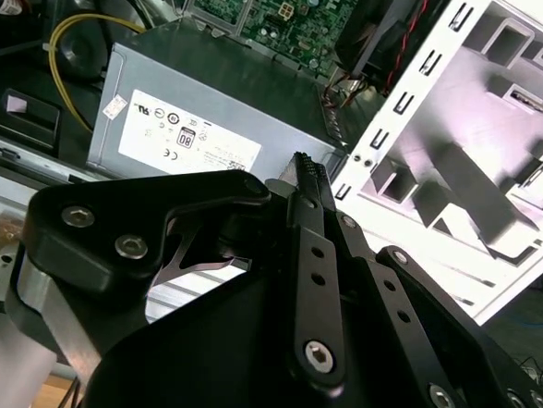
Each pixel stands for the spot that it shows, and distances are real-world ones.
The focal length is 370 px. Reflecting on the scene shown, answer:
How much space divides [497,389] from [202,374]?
0.204 feet

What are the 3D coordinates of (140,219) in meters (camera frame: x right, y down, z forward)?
(-0.030, 0.004, 0.083)

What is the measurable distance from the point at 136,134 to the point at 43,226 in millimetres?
156

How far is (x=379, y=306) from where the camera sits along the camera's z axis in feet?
0.276

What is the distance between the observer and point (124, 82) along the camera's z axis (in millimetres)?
200

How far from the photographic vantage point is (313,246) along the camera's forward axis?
0.095m

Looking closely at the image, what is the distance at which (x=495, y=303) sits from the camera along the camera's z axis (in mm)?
496

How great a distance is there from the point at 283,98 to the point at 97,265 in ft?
0.660

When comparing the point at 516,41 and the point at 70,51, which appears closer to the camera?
the point at 516,41

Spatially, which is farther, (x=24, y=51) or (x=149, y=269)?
(x=24, y=51)

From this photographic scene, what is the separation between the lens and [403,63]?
181 millimetres

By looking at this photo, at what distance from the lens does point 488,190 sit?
0.294 metres

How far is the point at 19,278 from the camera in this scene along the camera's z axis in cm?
8.1

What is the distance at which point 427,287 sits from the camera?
0.104 meters

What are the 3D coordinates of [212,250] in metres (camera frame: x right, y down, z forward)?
(-0.018, 0.014, 0.113)

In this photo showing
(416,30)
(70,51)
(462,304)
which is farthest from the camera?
(462,304)

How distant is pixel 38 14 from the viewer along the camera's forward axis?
293 mm

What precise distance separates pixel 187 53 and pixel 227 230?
16.3 cm

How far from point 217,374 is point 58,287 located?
37mm

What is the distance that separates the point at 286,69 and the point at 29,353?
39.9cm

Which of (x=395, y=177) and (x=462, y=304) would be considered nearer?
(x=395, y=177)

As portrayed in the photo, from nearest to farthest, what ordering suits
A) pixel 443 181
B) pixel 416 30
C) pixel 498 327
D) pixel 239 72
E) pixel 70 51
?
pixel 416 30, pixel 239 72, pixel 70 51, pixel 443 181, pixel 498 327

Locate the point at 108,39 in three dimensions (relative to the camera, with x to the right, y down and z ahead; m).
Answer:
(-0.148, -0.150, 0.331)
